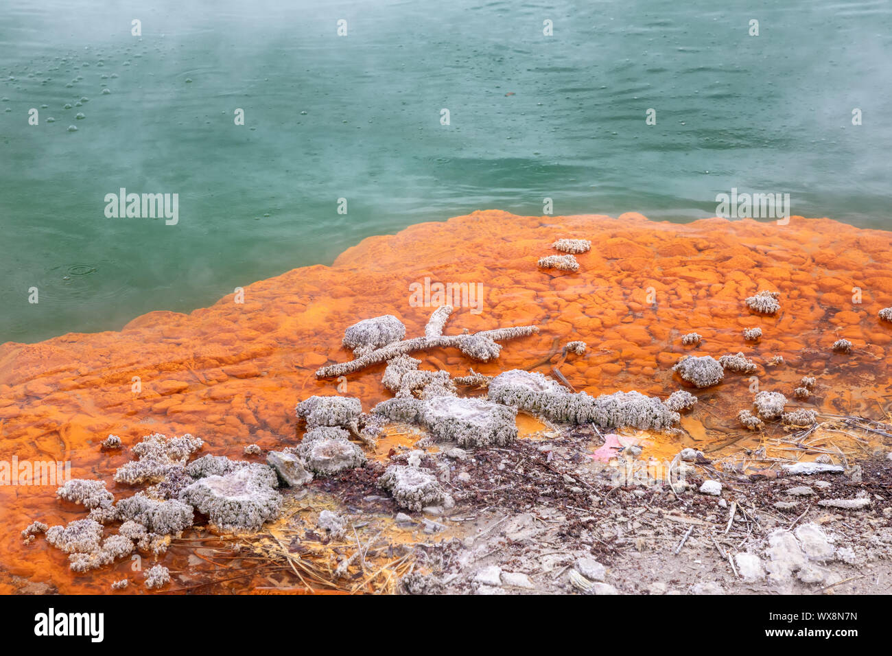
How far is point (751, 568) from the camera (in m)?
3.998
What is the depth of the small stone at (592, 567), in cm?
401.2
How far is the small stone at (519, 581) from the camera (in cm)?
394.1
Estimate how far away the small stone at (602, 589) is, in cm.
383.8
